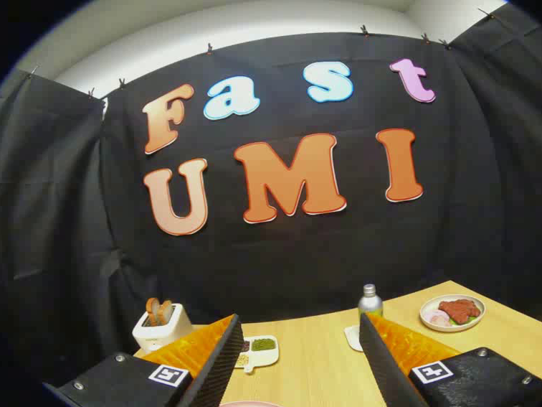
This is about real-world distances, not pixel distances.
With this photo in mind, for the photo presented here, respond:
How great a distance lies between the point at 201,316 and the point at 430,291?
87.6 centimetres

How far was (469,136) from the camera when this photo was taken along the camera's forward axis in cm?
67.0

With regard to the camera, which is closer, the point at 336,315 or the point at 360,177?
the point at 336,315

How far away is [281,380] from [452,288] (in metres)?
0.639

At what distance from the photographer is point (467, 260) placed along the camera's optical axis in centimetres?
67.2

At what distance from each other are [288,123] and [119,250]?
2.969ft

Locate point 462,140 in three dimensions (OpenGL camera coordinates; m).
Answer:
(0.750, 0.317, -0.678)

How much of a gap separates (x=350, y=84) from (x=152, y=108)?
32.07 inches

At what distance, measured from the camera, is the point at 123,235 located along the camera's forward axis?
2.803ft

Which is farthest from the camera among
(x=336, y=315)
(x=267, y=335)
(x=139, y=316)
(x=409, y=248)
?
(x=139, y=316)

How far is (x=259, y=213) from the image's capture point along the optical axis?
77.6cm

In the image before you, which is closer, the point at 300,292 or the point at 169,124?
the point at 300,292

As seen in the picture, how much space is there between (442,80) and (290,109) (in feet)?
2.365

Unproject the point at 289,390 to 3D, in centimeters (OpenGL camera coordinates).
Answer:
(2.0, -43.6, -33.0)

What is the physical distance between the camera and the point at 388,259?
722 mm

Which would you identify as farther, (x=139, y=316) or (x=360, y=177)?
(x=139, y=316)

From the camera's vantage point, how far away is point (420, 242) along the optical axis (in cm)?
70.7

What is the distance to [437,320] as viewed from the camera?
1.345 ft

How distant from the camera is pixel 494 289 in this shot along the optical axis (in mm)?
633

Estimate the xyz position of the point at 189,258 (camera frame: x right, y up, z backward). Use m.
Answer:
(-0.308, -0.228, -0.818)

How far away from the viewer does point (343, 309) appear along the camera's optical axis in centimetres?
73.9

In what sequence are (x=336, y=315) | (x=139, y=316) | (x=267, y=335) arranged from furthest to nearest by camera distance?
(x=139, y=316)
(x=336, y=315)
(x=267, y=335)

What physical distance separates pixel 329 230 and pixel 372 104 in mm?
551
